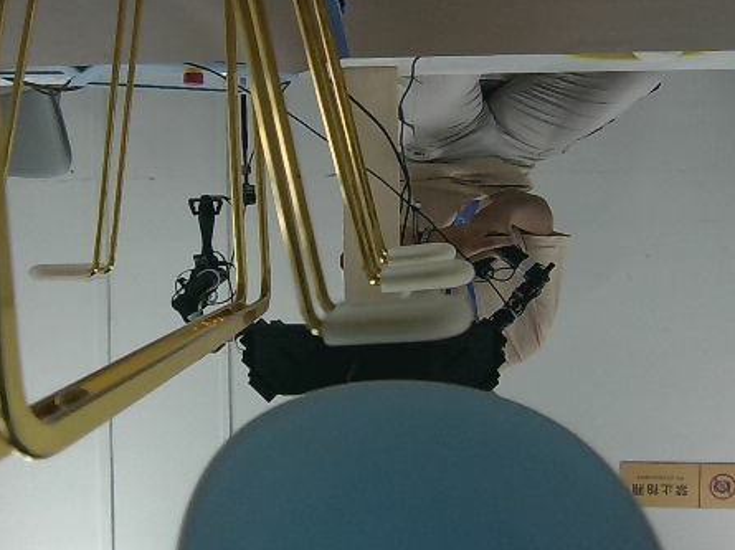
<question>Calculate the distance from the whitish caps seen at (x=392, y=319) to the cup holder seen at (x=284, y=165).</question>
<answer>3.7 cm</answer>
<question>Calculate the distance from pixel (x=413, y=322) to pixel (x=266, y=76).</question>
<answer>5.5 cm</answer>
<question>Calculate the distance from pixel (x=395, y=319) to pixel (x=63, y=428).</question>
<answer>5.7 cm</answer>
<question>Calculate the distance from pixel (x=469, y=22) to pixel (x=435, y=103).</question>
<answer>95.7 cm</answer>
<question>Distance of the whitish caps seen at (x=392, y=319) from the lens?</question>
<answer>13.2 cm</answer>
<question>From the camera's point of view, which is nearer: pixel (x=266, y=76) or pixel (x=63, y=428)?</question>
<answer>pixel (x=63, y=428)</answer>
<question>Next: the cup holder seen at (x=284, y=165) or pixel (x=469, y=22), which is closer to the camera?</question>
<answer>the cup holder seen at (x=284, y=165)</answer>
